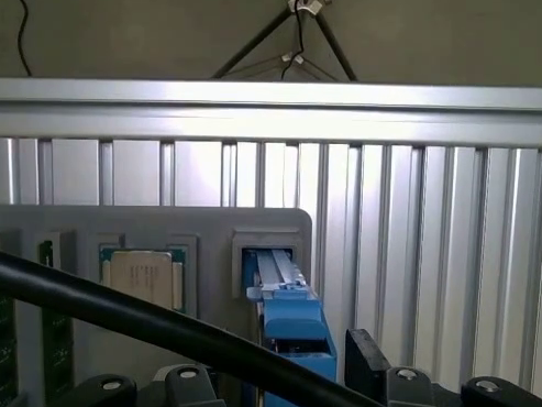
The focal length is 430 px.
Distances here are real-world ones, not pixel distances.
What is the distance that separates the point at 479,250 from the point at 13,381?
31.4 centimetres

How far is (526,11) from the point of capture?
1162 millimetres

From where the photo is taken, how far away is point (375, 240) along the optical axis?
0.28 m

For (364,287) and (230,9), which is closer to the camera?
(364,287)

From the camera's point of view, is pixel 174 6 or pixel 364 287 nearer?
pixel 364 287

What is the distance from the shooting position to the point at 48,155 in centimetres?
27.5

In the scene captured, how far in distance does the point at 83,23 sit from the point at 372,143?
3.485 feet

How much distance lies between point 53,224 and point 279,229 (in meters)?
0.14

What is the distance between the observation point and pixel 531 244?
286mm

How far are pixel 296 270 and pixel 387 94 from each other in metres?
0.14

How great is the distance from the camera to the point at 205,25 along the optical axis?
3.630 feet

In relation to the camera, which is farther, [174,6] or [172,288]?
[174,6]

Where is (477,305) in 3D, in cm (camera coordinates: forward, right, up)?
(28.5, 13.6, -6.7)

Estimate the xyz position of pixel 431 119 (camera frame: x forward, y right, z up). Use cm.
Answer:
(28.2, 10.2, 5.3)

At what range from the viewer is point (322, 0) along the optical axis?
0.72 m

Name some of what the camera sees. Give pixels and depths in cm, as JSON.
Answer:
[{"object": "disk", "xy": [290, 328], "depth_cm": 11.2}]

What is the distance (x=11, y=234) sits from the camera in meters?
0.26

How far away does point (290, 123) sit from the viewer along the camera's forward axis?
27.9cm
